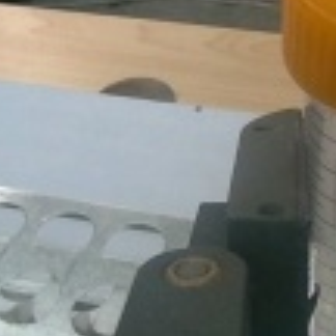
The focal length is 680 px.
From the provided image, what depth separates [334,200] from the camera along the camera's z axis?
83mm

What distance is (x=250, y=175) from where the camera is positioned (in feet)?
0.280

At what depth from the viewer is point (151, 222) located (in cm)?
21.9

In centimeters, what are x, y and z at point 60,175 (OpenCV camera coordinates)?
(-5.0, 0.4, 34.8)

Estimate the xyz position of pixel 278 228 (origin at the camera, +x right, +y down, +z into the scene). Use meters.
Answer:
(0.013, 0.007, 0.075)

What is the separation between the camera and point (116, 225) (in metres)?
0.220

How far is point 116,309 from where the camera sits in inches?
7.79

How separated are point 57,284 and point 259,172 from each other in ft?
0.437

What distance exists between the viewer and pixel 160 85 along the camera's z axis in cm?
42.1

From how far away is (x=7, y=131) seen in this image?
37.7cm

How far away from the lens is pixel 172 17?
1.678 metres

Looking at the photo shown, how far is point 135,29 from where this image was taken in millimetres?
469

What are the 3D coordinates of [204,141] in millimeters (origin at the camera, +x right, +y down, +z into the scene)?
(20, -13, 349)

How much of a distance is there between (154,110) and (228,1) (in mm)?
1388

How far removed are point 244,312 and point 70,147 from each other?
0.300 meters
